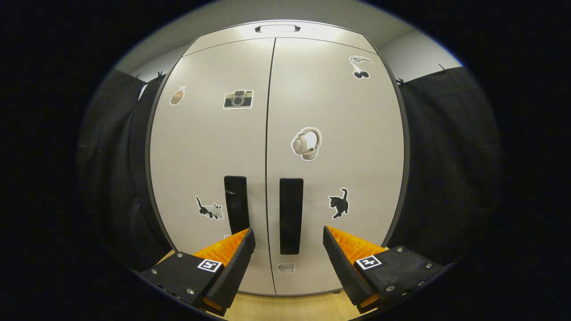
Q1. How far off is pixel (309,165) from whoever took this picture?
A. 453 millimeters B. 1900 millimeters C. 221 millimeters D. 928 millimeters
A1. C

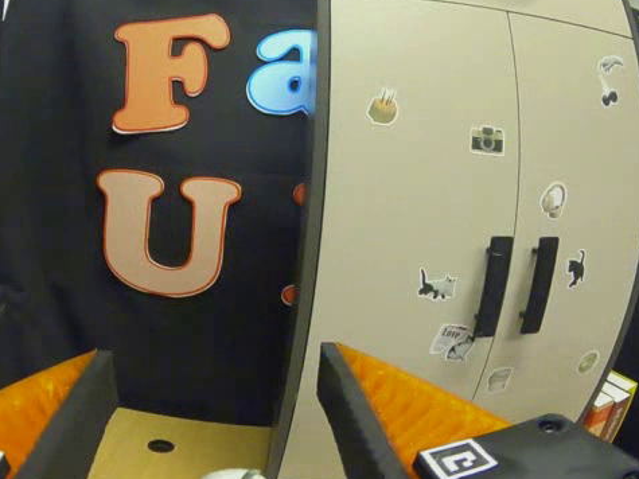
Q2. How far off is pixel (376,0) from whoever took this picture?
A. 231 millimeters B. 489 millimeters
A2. B

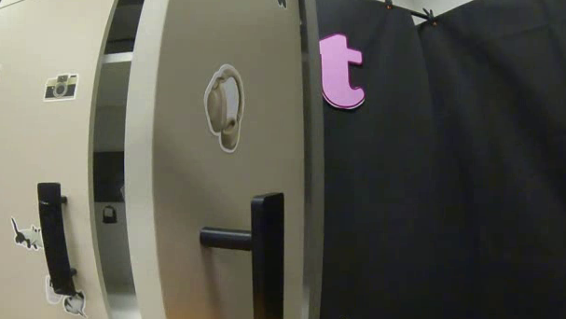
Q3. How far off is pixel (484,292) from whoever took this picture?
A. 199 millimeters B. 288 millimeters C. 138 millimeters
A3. B

